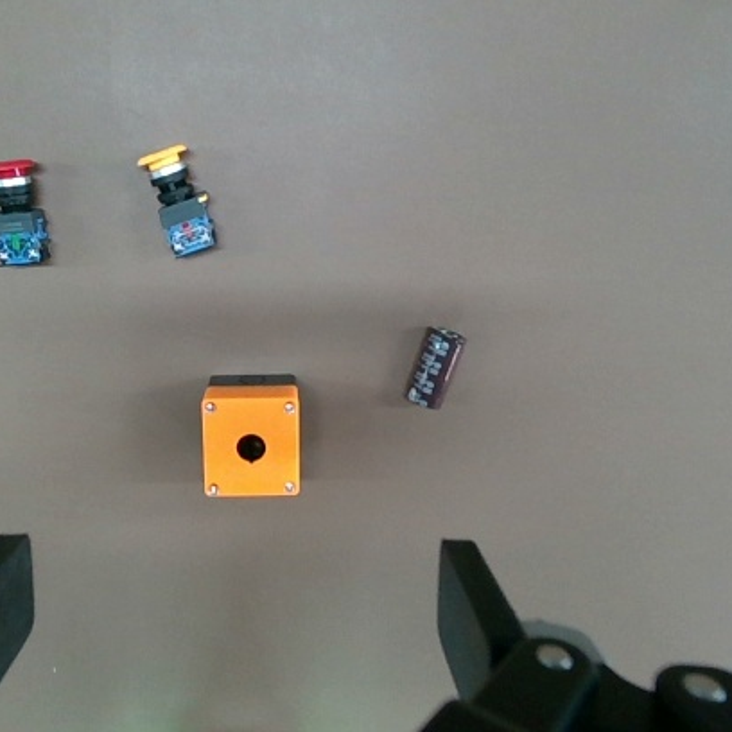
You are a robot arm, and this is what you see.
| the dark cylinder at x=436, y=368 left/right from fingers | Right: 13 centimeters. |
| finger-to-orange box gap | 37 centimeters. |
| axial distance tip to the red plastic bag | Not found. |
